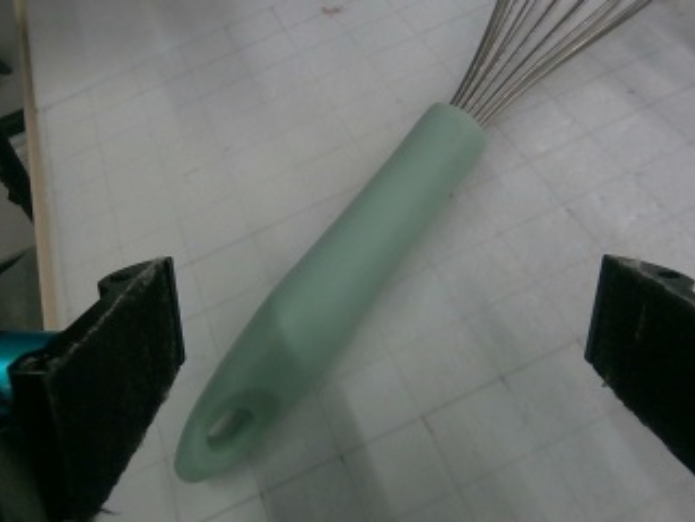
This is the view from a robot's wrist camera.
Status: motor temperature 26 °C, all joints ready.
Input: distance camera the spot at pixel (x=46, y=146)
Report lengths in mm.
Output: 206 mm
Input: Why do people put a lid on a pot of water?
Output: A lid traps heat so the water boils faster.
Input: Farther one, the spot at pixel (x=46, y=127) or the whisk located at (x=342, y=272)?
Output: The spot at pixel (x=46, y=127)
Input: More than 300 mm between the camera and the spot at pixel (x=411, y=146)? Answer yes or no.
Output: No
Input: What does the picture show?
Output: A whisk with a green handle lies on a pale surface marked with a grid, with dark gripper jaws on either side.
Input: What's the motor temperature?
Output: 26 °C
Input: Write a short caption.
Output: A green-handled whisk rests between two black gripper jaws.
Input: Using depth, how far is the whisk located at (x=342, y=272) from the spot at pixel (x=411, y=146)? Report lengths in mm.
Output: 44 mm
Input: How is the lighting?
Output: Dim and a bit grey
